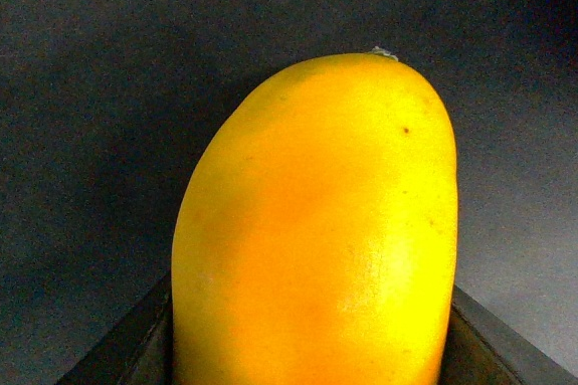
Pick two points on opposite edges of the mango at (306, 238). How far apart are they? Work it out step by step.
Actual span ≈ 5.4 cm
Endpoints: (174, 235), (455, 243)
Span in the image = √((455 - 174)² + (243 - 235)²) = 281 px
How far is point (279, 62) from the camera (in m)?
0.13
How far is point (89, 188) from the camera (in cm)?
13.0
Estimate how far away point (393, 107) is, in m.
0.07
